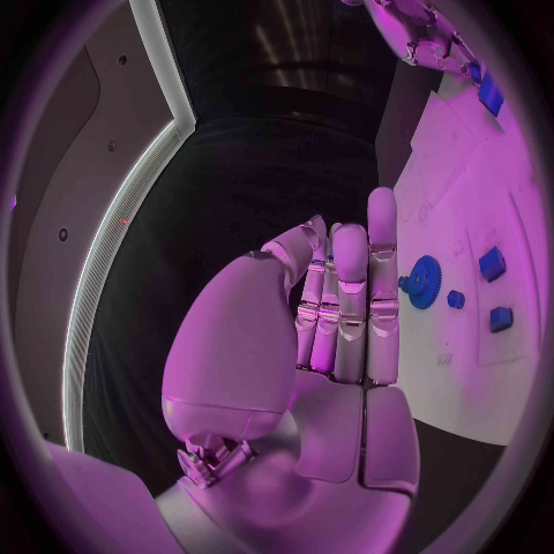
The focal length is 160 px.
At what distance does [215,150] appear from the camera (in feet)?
3.32

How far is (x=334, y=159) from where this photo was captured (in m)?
0.77

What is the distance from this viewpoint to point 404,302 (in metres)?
0.21

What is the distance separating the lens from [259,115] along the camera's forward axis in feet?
3.34

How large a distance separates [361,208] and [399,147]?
0.39 meters

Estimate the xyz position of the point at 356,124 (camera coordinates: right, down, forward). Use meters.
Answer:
(0.486, -0.781, 0.753)

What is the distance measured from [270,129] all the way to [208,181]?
0.54m

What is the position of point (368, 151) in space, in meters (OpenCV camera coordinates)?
(0.541, -0.611, 0.753)

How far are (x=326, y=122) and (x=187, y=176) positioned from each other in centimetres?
104.5

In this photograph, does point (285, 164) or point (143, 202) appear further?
point (143, 202)

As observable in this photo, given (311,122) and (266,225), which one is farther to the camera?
(311,122)

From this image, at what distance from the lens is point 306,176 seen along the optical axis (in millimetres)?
766

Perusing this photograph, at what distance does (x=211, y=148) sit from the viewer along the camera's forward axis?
1039mm

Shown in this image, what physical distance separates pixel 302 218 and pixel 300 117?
2.407ft

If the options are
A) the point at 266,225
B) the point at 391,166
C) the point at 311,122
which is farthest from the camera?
the point at 311,122

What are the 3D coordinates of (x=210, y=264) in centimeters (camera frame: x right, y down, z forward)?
(-32.5, -4.8, 70.6)

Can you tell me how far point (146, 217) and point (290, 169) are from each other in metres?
1.14

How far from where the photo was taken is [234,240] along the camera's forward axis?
28.41 inches

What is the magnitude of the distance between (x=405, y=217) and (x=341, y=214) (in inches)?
17.43

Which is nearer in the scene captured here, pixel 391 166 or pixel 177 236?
pixel 391 166

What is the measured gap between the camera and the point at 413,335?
0.558 ft

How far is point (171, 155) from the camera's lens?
1170mm

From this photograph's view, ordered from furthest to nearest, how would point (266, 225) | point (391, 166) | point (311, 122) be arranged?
1. point (311, 122)
2. point (266, 225)
3. point (391, 166)
